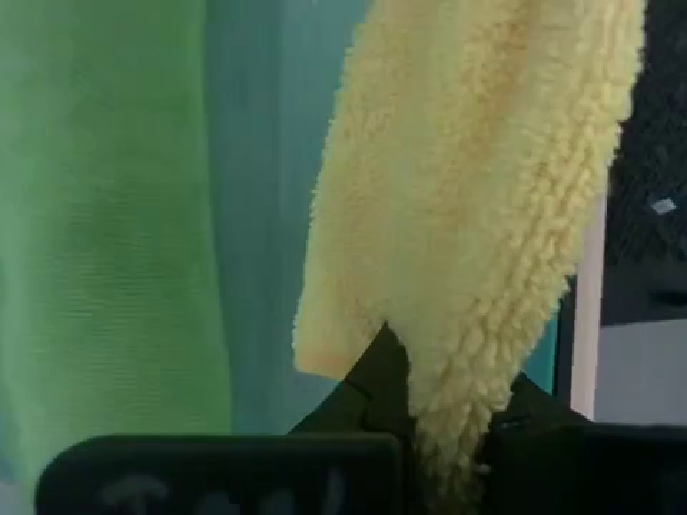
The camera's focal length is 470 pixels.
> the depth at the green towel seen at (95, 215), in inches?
5.6 inches.
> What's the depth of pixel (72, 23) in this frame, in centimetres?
13.9 centimetres.
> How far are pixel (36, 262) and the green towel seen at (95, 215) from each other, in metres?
0.022 metres.
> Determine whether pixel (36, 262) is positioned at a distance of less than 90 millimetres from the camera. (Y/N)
N.
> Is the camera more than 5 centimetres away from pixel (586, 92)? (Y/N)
Y.
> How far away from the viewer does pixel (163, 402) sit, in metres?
0.152 metres.
